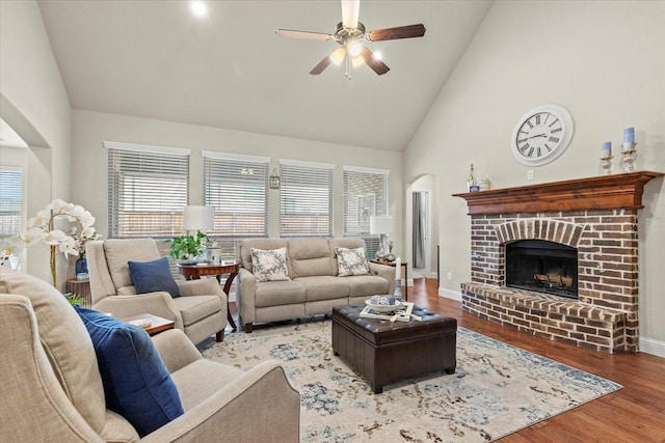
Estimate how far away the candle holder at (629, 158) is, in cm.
316.0
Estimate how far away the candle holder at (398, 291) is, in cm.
290.0
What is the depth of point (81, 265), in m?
4.04
